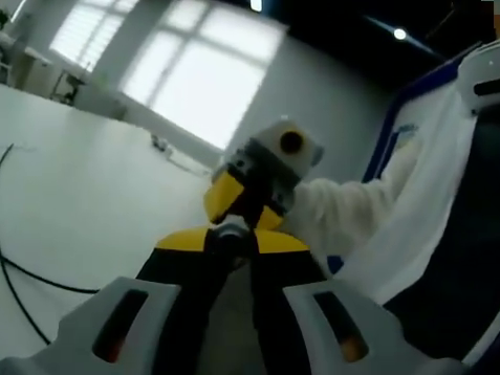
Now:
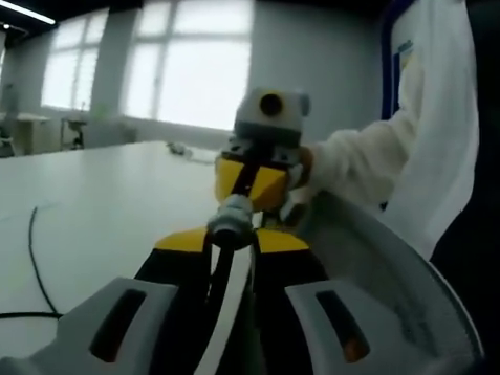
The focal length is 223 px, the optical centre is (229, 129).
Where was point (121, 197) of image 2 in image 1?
[94, 169]
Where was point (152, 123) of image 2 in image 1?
[145, 109]
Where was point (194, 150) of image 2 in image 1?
[174, 151]
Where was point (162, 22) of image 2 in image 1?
[192, 19]
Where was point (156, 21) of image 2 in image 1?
[187, 16]
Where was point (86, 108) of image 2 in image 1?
[89, 69]
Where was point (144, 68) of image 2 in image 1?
[158, 55]
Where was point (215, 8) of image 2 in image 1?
[245, 27]
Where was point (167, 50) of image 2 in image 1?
[185, 47]
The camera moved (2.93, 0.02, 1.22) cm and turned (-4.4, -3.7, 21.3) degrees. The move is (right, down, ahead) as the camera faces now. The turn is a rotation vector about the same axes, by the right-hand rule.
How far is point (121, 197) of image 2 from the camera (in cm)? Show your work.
Match in image 1: (94, 169)
Lens distortion: too large to triangulate
Depth ≈ 68.3 cm
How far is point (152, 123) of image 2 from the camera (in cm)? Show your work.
Match in image 1: (145, 109)
Lens distortion: small
Corrected for the turn = (145, 109) rotated by (4.4, 3.7, -21.3) degrees = (156, 121)
Disparity in x = 156 − 152 = 4 px, too small to triangulate
Depth ≈ 267.1 cm
